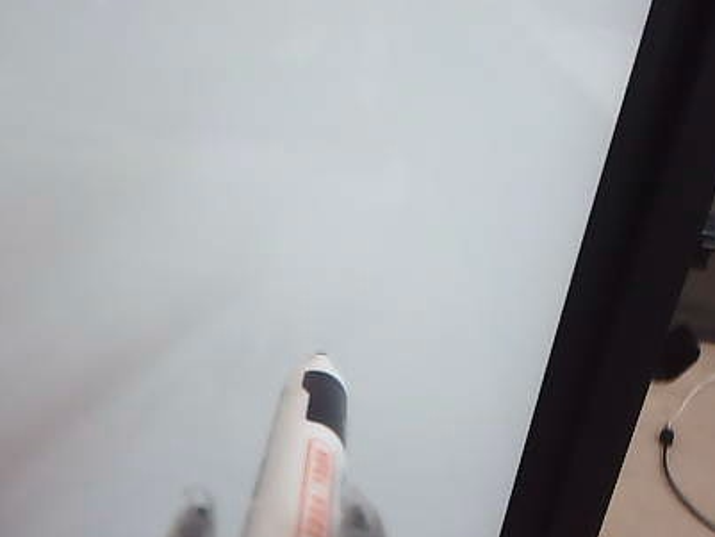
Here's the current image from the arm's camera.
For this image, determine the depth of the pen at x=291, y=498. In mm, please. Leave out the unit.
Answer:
100
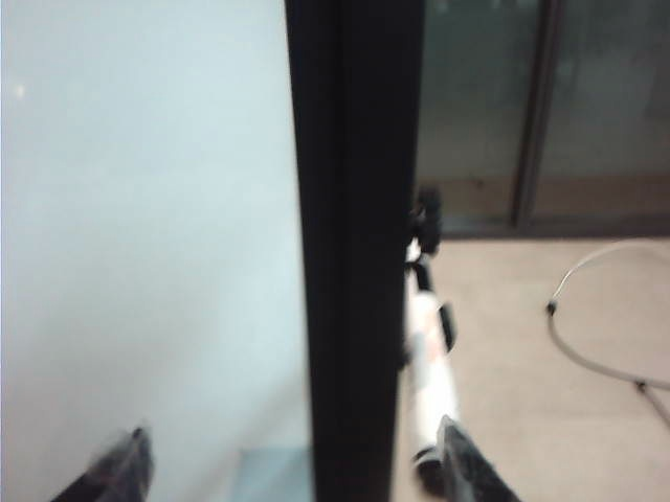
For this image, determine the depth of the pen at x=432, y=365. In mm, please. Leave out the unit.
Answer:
168
